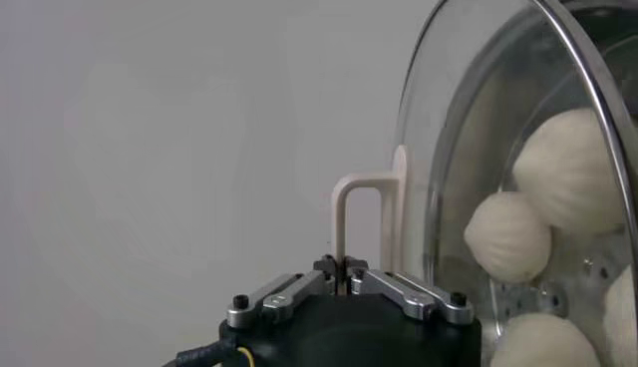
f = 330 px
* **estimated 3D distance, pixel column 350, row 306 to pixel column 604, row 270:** 17.1 centimeters
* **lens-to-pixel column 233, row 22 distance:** 52.9 centimeters
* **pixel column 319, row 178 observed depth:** 54.1 centimeters
